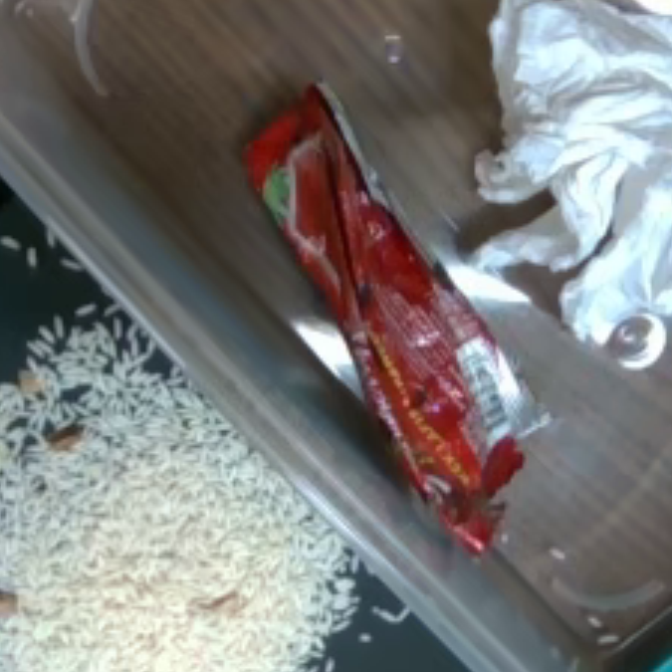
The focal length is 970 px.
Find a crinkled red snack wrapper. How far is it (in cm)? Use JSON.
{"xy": [452, 404], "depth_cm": 29.1}
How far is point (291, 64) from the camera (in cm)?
29.5
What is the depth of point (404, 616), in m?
0.329
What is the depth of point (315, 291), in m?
0.306
